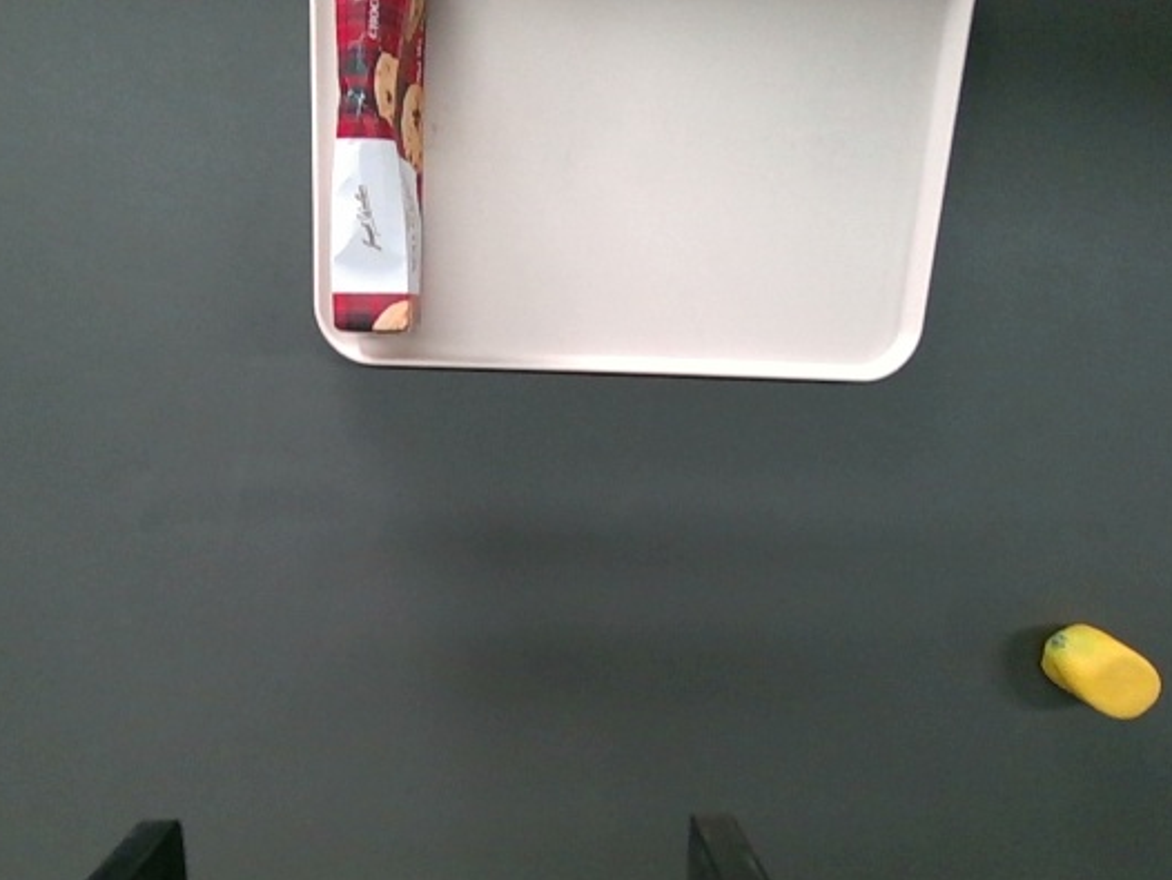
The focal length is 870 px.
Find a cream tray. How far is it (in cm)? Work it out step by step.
Location: (667, 199)
Opposite edges: (313, 190), (943, 190)
Size in pixels = 943 − 313 = 630 px
Real size ≈ 37.7 cm
Depth = focal length × real size / size in pixels = 870 × 37.7 / 630 = 52.1 cm
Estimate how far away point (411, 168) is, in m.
0.460
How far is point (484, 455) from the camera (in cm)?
54.4
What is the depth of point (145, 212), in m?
0.491
